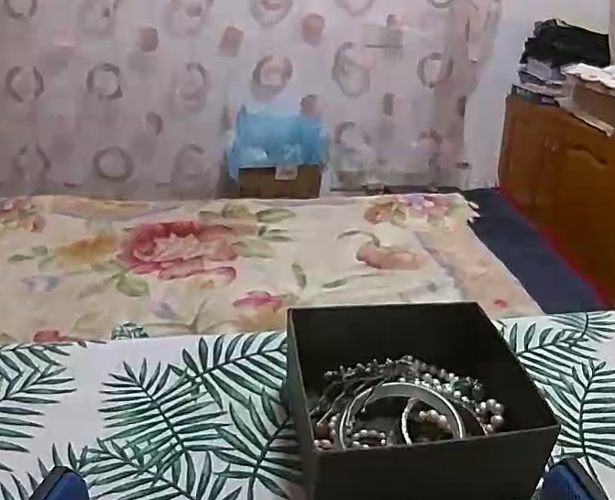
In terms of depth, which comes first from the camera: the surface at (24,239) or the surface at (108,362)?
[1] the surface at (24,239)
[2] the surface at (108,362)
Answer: 2
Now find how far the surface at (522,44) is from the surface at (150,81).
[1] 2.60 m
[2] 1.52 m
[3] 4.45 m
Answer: 2
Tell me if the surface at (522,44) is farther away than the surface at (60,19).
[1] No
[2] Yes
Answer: 2
